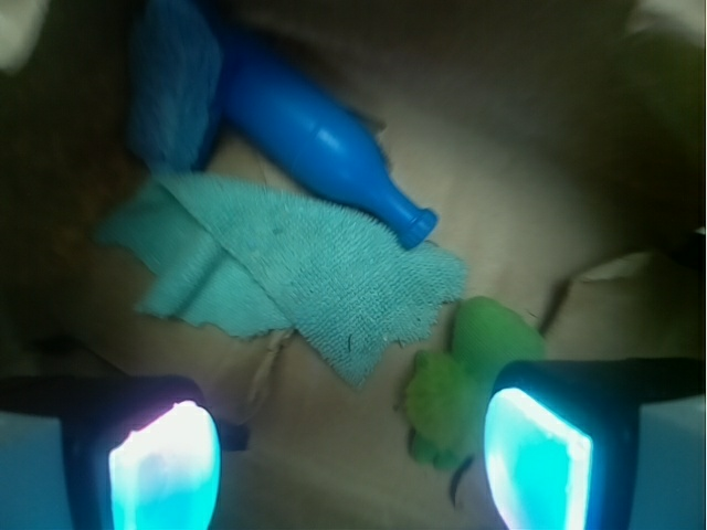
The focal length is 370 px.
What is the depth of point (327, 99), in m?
0.14
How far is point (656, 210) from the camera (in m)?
0.15
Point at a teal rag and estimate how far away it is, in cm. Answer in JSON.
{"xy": [249, 260], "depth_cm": 15.2}
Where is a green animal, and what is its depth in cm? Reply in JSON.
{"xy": [447, 392], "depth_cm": 13.8}
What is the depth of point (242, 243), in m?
0.15
